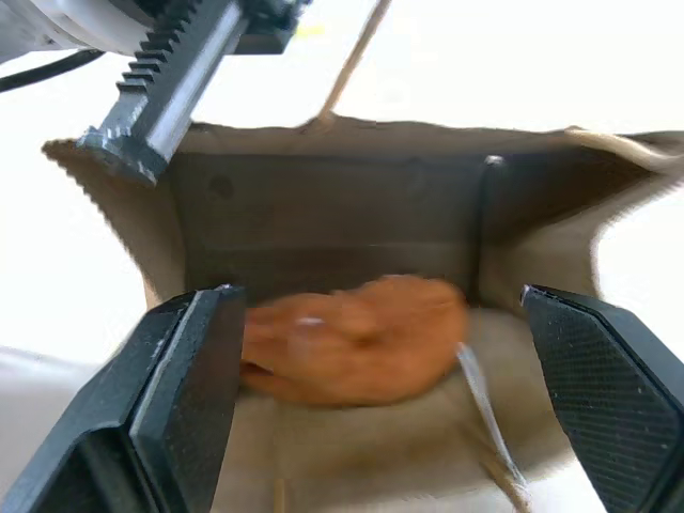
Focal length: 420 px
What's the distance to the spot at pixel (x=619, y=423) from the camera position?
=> 0.066 metres
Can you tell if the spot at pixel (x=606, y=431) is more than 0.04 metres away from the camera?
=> Yes
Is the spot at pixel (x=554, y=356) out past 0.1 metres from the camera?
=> No
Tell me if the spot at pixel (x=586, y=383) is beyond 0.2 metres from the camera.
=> No
